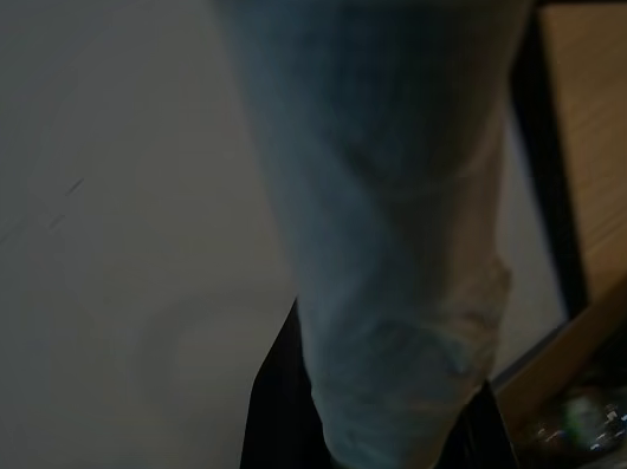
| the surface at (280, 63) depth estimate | 3.4 in |
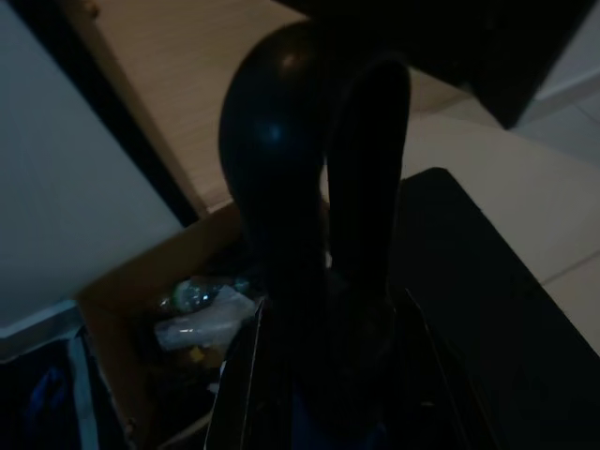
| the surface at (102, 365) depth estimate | 23.1 in |
